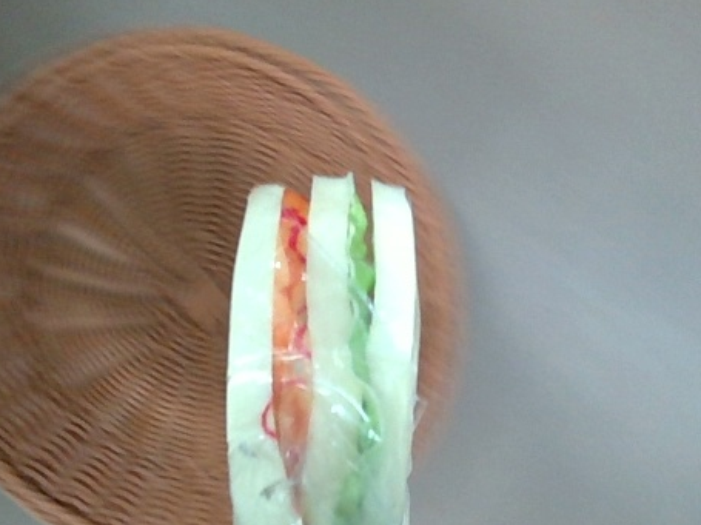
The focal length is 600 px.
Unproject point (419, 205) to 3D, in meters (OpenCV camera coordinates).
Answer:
(0.037, -0.029, 0.310)

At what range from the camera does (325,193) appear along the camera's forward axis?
0.14m

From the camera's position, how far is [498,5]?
35.1cm

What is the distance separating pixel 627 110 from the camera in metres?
0.34

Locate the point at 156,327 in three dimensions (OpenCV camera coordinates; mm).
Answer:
(-115, 39, 369)

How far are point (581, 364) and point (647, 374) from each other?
0.04 metres

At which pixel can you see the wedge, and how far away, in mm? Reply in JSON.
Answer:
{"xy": [321, 425], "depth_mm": 121}

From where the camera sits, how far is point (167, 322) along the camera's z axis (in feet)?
1.22

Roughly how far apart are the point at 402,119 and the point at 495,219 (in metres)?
0.08

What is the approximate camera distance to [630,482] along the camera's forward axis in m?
0.35

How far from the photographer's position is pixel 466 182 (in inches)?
14.08

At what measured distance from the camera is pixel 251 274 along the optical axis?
13.3 centimetres

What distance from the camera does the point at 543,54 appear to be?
34.9cm

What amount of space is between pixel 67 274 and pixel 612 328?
0.32 metres

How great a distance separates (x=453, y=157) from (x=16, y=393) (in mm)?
278
